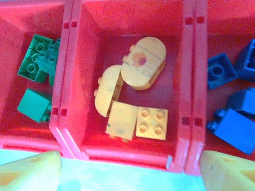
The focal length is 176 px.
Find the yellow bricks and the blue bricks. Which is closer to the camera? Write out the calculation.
Yellow bricks: at (142, 67), depth ≈ 20.2 cm
Blue bricks: at (239, 129), depth ≈ 17.5 cm
Comparison: 17.5 < 20.2
Closer: blue bricks
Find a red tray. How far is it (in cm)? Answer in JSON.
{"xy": [188, 74], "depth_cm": 14.9}
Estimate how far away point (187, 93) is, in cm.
14.7
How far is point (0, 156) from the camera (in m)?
0.265
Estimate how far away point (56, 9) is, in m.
0.194
